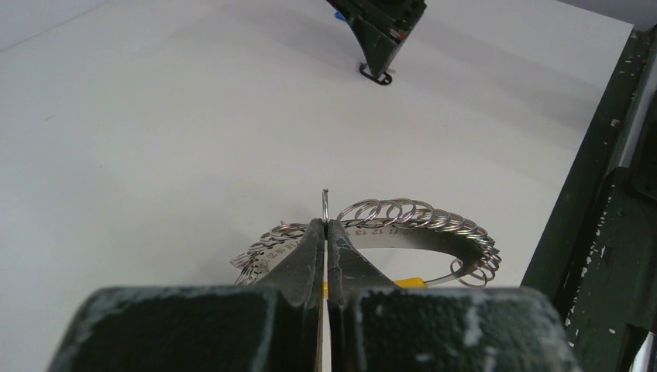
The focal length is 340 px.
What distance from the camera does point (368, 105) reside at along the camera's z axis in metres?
0.409

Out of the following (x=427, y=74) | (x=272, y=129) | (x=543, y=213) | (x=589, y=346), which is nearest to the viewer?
(x=589, y=346)

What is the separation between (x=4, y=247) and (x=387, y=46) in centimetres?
43.0

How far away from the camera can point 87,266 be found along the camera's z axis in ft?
0.964

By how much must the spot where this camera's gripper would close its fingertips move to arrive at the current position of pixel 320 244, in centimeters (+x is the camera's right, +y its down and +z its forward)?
(-0.1, 0.1, -3.9)

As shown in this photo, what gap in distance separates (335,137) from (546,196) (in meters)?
0.229

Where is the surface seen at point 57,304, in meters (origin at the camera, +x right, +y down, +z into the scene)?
(-0.228, 0.097, 0.275)

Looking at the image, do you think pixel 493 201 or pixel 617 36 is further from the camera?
pixel 617 36

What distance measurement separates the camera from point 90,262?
296 millimetres

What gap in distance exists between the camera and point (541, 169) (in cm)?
35.9

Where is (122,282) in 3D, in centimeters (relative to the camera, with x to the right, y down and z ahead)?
(-18.1, 8.1, 28.6)

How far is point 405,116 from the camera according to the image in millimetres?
400

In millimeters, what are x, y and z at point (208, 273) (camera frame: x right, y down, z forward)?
(-107, 74, 291)

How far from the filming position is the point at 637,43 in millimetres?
502

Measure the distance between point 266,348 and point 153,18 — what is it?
614mm

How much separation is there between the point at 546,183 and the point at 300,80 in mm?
310

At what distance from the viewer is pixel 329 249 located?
10.8 cm

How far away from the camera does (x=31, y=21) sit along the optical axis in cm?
47.4

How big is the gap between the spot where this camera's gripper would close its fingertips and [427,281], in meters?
0.167

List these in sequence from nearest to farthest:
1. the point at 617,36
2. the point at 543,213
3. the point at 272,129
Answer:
the point at 543,213 < the point at 272,129 < the point at 617,36

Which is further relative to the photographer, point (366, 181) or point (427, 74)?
point (427, 74)

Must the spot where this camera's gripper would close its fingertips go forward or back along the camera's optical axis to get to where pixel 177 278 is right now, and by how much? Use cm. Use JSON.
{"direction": "forward", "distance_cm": 13.9}

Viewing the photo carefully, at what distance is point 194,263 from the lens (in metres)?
0.296

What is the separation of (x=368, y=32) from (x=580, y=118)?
0.278m

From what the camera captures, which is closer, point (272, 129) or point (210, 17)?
point (272, 129)

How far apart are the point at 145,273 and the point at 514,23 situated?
599 mm

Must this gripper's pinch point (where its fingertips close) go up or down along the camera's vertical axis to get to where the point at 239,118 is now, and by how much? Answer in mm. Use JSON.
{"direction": "up", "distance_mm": 101}
